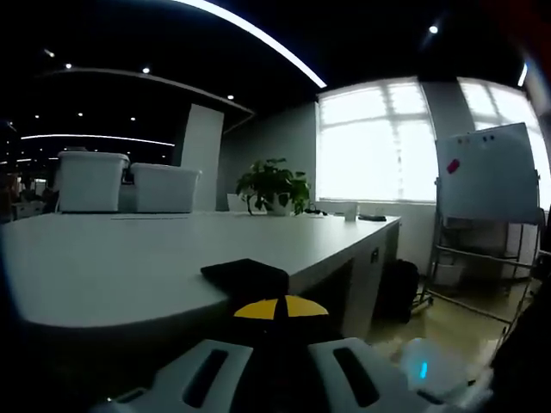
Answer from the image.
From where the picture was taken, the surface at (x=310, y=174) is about two hundred eighty-eight centimetres away.
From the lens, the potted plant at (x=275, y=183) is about ninety-eight centimetres away.
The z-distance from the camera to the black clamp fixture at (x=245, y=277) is twelve centimetres.
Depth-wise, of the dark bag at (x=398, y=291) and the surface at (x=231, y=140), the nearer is the dark bag at (x=398, y=291).
